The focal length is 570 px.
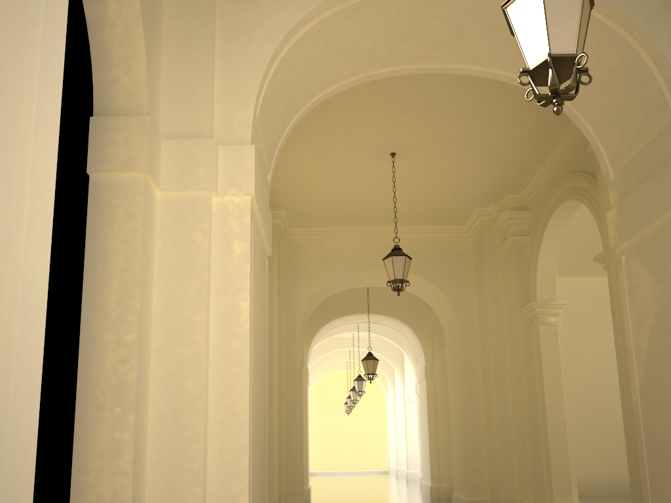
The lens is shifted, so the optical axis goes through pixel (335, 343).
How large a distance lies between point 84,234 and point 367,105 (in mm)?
5743

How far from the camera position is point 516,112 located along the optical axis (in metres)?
8.77

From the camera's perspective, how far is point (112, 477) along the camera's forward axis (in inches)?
147

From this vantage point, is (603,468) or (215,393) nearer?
(215,393)

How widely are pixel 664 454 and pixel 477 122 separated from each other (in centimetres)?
595

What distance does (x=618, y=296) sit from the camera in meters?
6.80

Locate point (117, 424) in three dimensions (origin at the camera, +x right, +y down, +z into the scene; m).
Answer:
(-1.44, 0.54, 3.79)

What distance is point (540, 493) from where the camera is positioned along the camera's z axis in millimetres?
10711

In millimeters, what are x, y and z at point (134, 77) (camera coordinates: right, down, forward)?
(-1469, -1942, 4197)

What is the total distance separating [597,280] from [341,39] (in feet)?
49.3

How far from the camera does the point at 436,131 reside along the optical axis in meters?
9.26

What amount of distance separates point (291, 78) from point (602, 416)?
15.3 m

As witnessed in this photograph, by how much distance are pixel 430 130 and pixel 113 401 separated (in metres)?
7.26

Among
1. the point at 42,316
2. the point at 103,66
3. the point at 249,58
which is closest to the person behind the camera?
the point at 42,316

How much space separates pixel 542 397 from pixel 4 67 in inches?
428

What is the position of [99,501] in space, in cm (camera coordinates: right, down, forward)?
(-152, 102, 370)

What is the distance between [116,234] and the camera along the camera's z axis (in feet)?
13.2

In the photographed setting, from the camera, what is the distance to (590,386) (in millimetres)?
17411

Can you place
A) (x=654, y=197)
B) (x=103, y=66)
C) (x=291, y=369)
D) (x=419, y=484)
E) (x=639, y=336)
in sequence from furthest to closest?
1. (x=419, y=484)
2. (x=291, y=369)
3. (x=639, y=336)
4. (x=654, y=197)
5. (x=103, y=66)

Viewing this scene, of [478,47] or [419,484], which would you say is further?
[419,484]

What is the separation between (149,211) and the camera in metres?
4.20

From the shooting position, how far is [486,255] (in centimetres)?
1232

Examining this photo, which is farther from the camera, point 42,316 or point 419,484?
point 419,484
